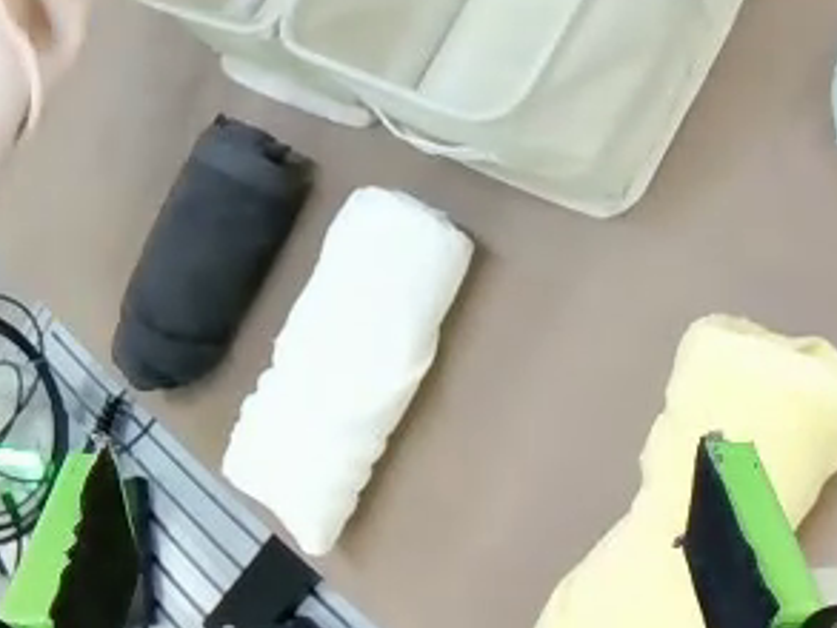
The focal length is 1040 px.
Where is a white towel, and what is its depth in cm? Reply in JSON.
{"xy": [355, 341], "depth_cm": 61.0}
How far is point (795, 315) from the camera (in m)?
0.525
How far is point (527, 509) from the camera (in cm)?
57.0
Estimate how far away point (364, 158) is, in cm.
76.0
